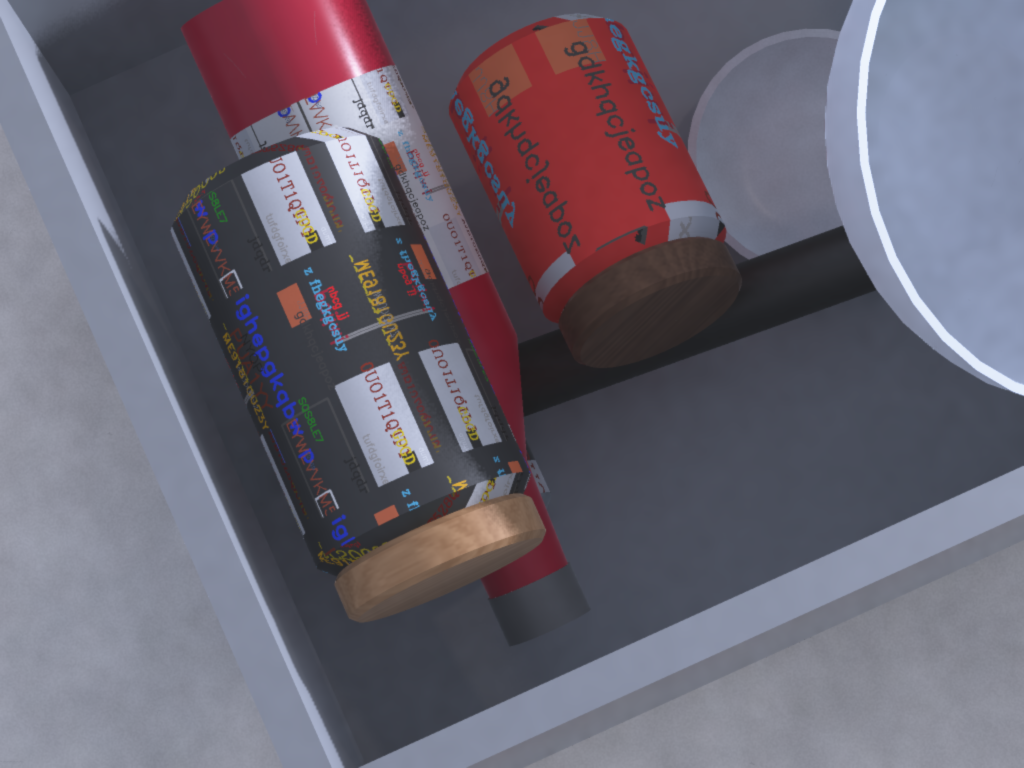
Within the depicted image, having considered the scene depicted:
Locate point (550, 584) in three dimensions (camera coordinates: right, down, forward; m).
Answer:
(0.013, 0.066, 1.129)

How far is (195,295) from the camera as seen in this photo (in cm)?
123.0

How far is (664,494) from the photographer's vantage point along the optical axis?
1217 mm

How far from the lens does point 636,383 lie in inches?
48.14

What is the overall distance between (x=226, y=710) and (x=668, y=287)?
0.236 meters

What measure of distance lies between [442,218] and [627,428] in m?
0.137

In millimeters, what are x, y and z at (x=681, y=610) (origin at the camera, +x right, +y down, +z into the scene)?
(60, 80, 1211)

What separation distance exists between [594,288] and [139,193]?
0.207 m

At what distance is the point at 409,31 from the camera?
1.242m

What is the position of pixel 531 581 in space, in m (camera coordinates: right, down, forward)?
(0.006, 0.065, 1.128)

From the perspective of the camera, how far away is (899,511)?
47.83 inches

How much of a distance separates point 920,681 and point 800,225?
0.548ft

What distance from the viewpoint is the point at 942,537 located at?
996mm

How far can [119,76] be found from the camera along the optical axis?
124.2cm

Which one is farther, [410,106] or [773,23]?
[773,23]

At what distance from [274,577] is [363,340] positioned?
14.8cm

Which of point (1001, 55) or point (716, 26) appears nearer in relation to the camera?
point (1001, 55)

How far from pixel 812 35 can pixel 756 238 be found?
0.075 metres

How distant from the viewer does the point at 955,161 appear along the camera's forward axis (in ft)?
3.618

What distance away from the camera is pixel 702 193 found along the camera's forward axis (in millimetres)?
1128

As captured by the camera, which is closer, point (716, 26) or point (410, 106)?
point (410, 106)
